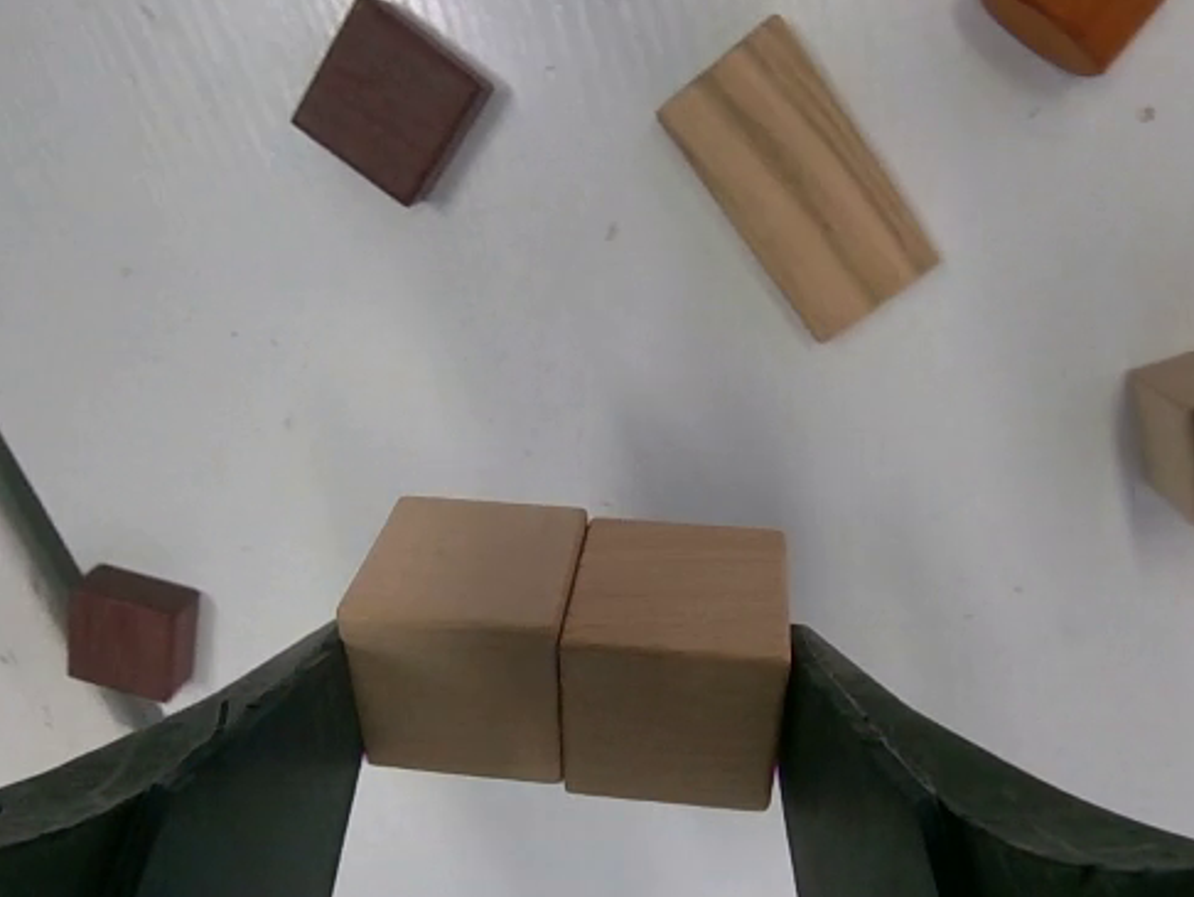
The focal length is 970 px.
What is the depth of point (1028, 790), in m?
0.083
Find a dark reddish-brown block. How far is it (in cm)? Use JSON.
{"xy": [391, 106], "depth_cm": 19.7}
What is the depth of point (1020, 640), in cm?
24.7
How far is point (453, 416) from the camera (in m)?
0.236
